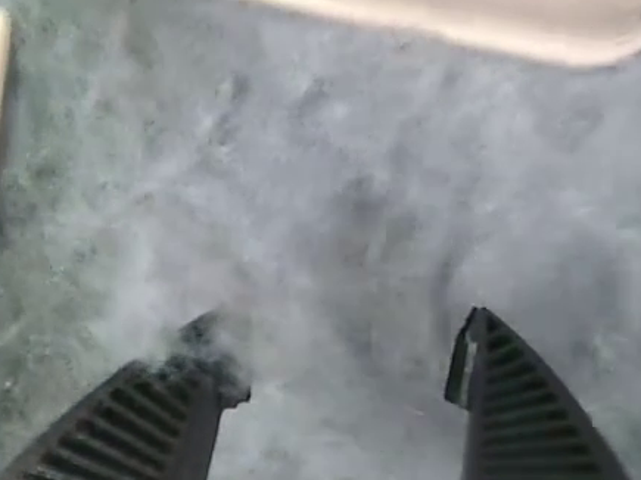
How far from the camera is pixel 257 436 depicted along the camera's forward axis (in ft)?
0.498

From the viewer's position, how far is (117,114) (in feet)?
0.509

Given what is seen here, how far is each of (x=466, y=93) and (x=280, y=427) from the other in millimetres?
86

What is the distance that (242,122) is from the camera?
15.2 cm

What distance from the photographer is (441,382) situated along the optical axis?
148mm

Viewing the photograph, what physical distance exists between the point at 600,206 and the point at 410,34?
0.056 m

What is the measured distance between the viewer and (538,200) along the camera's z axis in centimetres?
14.6

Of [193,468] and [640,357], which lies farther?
[640,357]

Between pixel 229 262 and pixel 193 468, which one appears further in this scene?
pixel 229 262

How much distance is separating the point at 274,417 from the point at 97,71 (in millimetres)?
91

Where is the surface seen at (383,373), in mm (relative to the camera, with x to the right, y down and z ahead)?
(14, 30, 149)

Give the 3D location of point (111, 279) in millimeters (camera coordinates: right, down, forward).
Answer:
(-49, 9, 155)

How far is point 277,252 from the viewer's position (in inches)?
5.96

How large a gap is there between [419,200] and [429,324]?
27 millimetres

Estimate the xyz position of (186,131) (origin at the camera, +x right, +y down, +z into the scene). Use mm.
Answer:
(-31, -25, 154)

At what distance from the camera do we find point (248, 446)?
0.152 meters

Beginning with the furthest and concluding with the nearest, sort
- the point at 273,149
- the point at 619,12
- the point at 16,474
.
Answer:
1. the point at 273,149
2. the point at 619,12
3. the point at 16,474

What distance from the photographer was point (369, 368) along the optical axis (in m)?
0.149

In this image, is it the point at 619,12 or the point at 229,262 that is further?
the point at 229,262

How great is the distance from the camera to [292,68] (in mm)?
151

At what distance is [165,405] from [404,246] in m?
0.066

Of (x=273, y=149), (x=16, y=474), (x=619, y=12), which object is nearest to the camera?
(x=16, y=474)

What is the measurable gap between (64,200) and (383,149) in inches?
3.01
